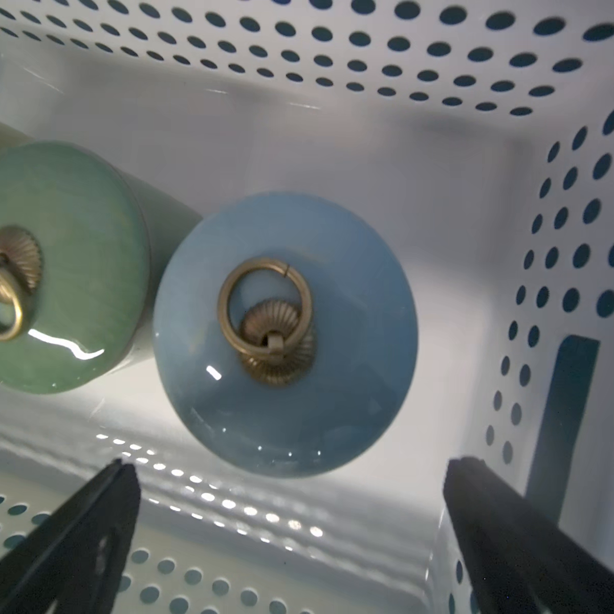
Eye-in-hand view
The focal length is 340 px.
- The pale blue tea canister near [287, 327] closer than 28 millimeters to the fingertips? Yes or no?
- No.
- distance left right from fingers to the white basket near [342, 540], in mm?
- Should be 30 millimeters to the right.
- From the gripper's perspective, how far above or below its aim is the white basket near [342, 540], in mm?
- Should be 107 millimeters down.
- What is the distance between the camera and the white basket near [342, 540], in mm?
- It's about 187 millimeters away.
